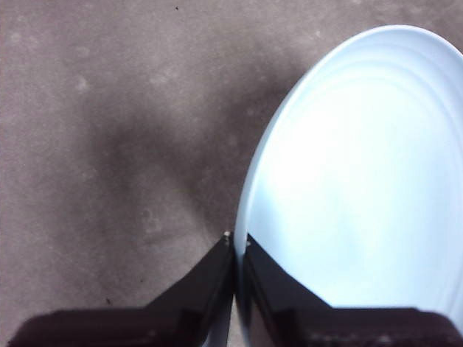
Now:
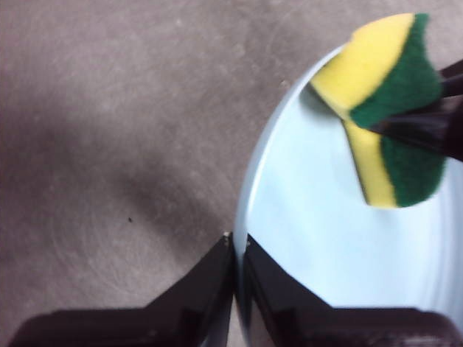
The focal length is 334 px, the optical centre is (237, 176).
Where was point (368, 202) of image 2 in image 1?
out of view
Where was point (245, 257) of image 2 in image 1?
on the gripper
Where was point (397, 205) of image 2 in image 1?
out of view
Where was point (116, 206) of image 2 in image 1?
hidden
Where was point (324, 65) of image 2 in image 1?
moved
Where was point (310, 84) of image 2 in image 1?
moved
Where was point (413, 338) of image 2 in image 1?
on the gripper
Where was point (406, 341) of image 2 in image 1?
on the gripper
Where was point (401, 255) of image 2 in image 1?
out of view
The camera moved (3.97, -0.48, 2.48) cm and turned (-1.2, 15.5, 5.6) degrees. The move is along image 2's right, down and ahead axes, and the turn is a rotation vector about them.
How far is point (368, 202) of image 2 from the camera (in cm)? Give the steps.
In image 1: out of view, so can't triangulate
Depth ~ 18.9 cm
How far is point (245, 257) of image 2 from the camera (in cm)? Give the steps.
In image 1: it moves with the camera, so can't triangulate
Depth ~ 10.9 cm
